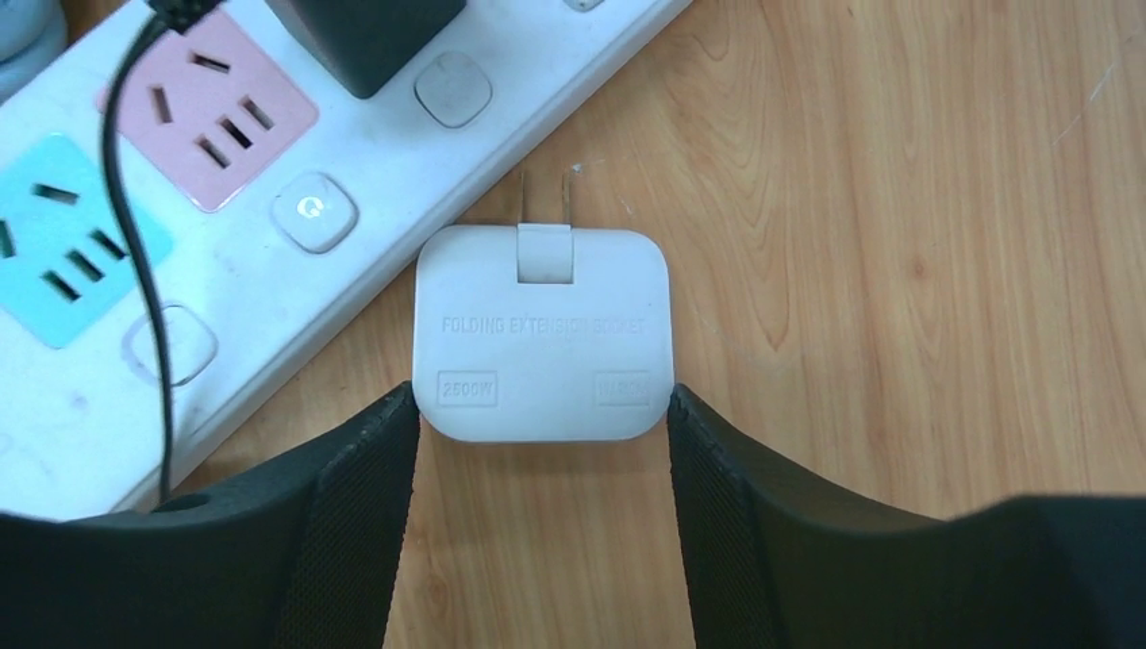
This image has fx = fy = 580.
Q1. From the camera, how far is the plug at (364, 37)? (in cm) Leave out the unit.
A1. 10.7

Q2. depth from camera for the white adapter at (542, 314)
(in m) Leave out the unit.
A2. 0.144

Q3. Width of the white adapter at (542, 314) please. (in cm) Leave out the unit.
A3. 6.4

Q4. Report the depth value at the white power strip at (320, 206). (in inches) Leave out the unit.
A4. 5.0

